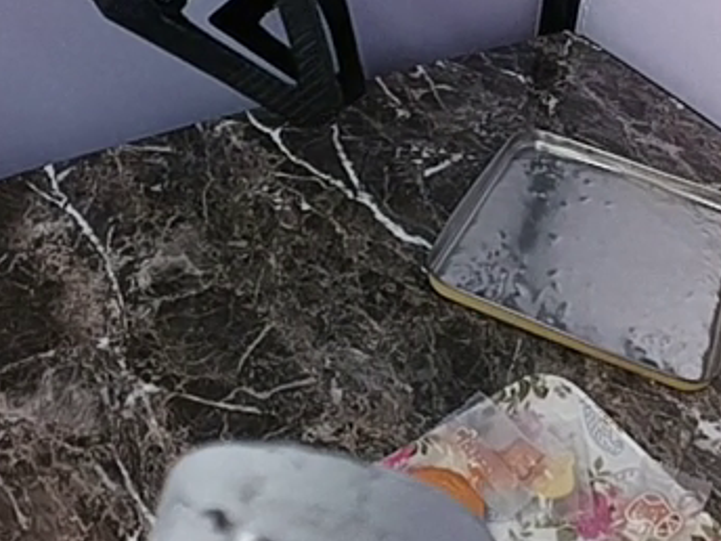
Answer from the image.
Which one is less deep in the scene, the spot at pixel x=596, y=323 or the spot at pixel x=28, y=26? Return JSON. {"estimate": "spot at pixel x=596, y=323"}
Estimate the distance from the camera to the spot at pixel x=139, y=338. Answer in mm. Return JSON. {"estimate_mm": 387}
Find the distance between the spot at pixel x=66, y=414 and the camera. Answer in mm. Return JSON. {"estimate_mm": 348}
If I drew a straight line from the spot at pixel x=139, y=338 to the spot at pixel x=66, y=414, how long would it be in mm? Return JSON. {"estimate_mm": 62}
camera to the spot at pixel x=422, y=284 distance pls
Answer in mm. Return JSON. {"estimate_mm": 427}
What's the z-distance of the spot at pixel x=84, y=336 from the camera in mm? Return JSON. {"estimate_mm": 386}
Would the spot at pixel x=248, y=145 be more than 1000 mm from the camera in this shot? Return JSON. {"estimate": false}
